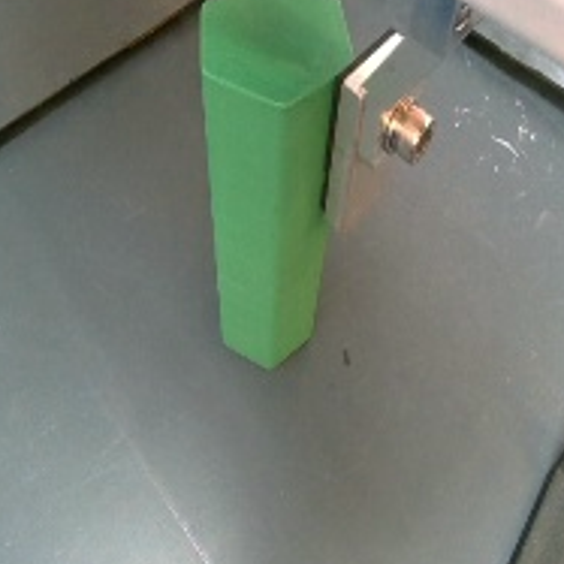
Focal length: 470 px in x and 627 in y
Is pixel x=161, y=152 nearer the camera than pixel x=266, y=490 is?
=> no
Which of the two, pixel x=40, y=366 or pixel x=155, y=4, is further from the camera?
=> pixel x=155, y=4
Check whether the distance from the camera to pixel x=478, y=245 is below 100 millimetres.
=> no
What depth does the camera see pixel x=10, y=468 at?
=> roughly 165 millimetres
Give me the depth of pixel x=266, y=556.
=> roughly 159 millimetres
Taking depth into account, what's the distance between pixel x=155, y=4 and pixel x=478, y=245?
=> roughly 198 millimetres
